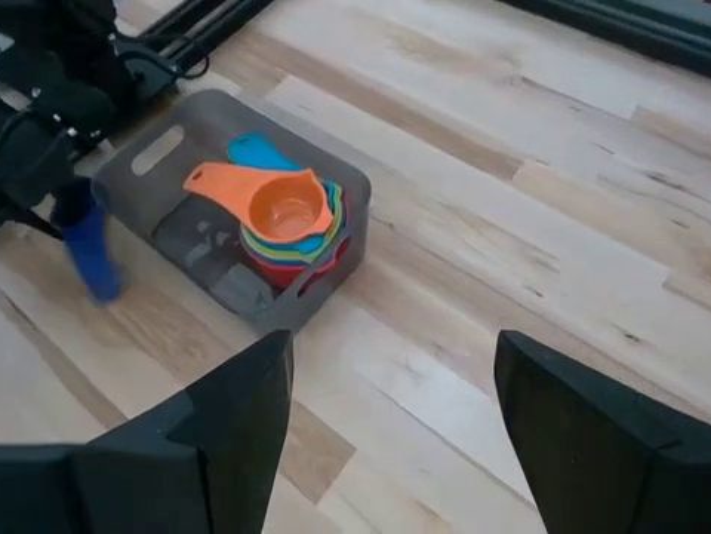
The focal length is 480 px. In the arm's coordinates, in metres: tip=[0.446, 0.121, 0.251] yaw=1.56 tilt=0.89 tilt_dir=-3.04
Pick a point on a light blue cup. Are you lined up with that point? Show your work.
Light blue cup: at (256, 152)
Going straight down, the gripper lands at: (418, 480)
Gap right in the picture: about -0.117 m
Gap up in the picture: about 0.241 m
Picture right, in the arm's axes = (cos(yaw), sin(yaw)) = (cos(1.56), sin(1.56)) = (0.011, 1.000)
Picture up, in the arm's axes = (-sin(yaw), cos(yaw)) = (-1.000, 0.011)
Move = gap right * picture right + gap up * picture up = -0.117 * (0.011, 1.000) + 0.241 * (-1.000, 0.011) = (-0.242, -0.114) m
Goal = tip + move = (0.446, 0.121) + (-0.242, -0.114) = (0.204, 0.007) m
Length of the move = sqrt((-0.242)^2 + (-0.114)^2) = 0.268 m
Lined up (within 0.02 m)? 0.268 >= 0.02, so no
